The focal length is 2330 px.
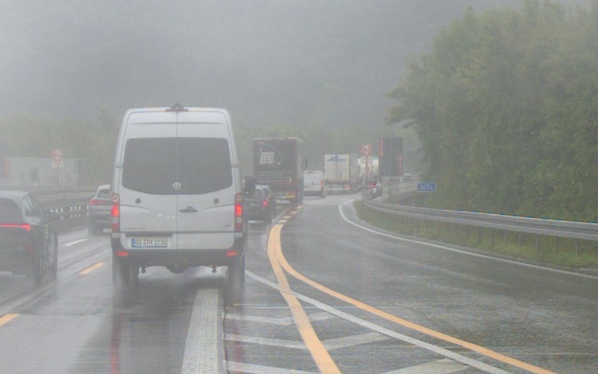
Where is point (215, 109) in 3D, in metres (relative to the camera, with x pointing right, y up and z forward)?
(-1.20, 1.11, 33.44)

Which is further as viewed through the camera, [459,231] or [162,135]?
[459,231]

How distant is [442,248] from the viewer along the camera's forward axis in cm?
6767

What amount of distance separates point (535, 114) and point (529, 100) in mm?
1675

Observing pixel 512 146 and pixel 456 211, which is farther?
pixel 512 146

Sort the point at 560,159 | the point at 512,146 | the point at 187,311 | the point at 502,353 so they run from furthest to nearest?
1. the point at 512,146
2. the point at 560,159
3. the point at 187,311
4. the point at 502,353

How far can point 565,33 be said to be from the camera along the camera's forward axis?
2748 inches

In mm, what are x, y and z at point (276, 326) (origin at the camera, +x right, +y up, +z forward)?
(-328, -1981, 33231)

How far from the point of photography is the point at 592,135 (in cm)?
6435

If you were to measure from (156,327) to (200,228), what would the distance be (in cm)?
154

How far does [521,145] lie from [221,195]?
1854 inches

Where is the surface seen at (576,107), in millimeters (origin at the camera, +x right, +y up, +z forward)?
(7735, 2204, 65299)

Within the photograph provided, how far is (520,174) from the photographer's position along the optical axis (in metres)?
76.1

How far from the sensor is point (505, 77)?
75.9 m

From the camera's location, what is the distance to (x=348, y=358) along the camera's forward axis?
20551mm

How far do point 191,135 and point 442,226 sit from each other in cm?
3724

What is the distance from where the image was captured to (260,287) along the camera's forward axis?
33104mm

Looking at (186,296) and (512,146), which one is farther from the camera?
(512,146)

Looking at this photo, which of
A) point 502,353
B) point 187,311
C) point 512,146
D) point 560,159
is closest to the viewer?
point 502,353

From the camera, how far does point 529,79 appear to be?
248ft

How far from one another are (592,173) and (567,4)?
53.0ft

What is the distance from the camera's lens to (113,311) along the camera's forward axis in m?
33.1

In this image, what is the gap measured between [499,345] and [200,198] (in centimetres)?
1178
